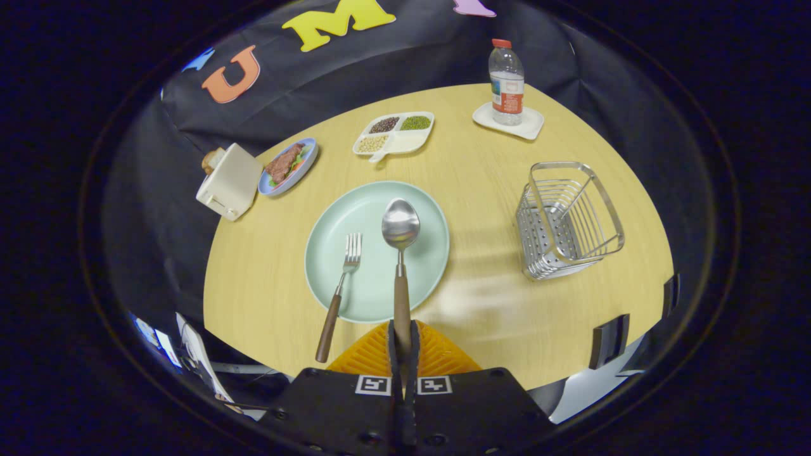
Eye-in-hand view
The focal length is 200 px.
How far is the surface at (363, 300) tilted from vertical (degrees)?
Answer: 77
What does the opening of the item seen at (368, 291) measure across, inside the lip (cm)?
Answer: 19.7
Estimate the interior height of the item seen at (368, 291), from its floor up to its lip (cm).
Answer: 2.2
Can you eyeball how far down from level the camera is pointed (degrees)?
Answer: 59
